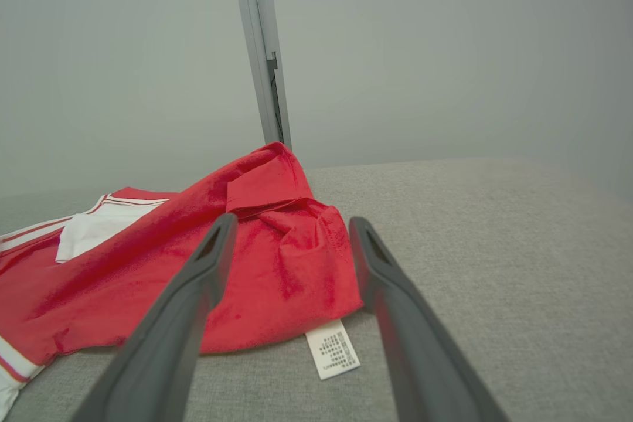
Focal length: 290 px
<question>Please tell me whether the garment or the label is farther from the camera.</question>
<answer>the garment</answer>
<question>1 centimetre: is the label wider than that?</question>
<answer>yes</answer>
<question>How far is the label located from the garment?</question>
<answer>16.7 centimetres</answer>
